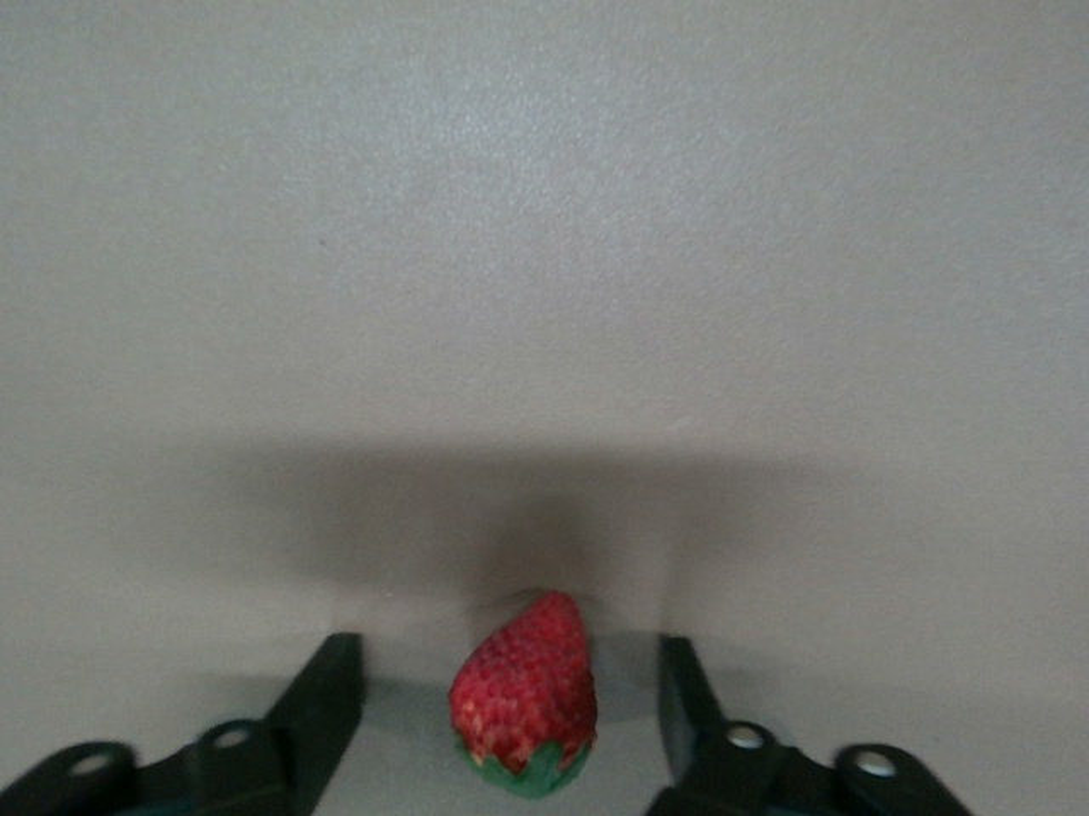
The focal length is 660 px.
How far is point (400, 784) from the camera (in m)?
0.153
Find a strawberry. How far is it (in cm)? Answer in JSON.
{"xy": [523, 704], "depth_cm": 12.5}
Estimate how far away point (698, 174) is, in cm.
13.7
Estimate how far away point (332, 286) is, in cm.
13.8
